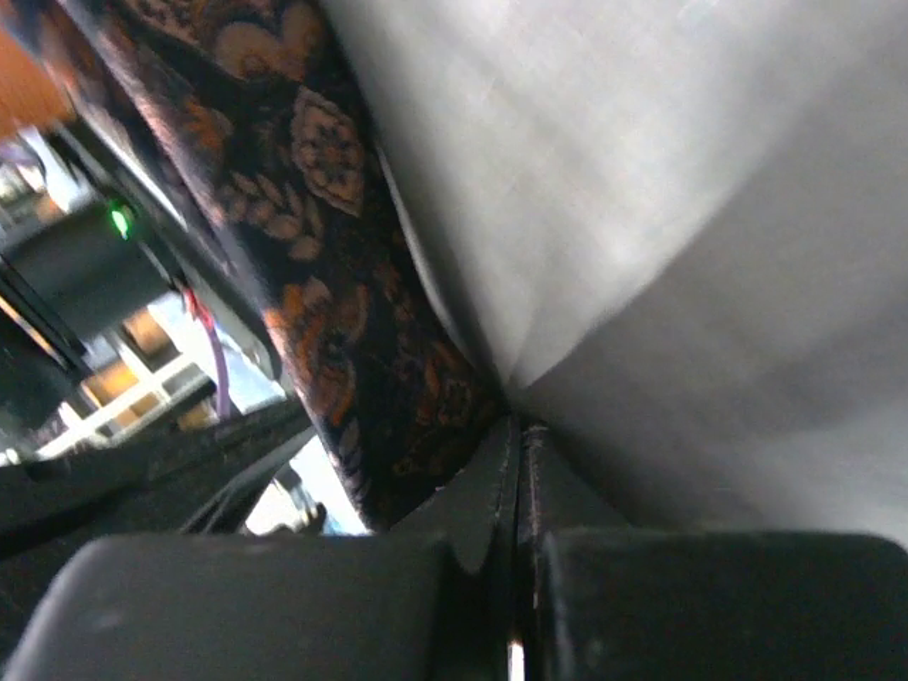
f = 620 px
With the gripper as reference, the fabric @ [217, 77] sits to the left.
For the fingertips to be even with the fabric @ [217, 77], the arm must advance 7 mm.
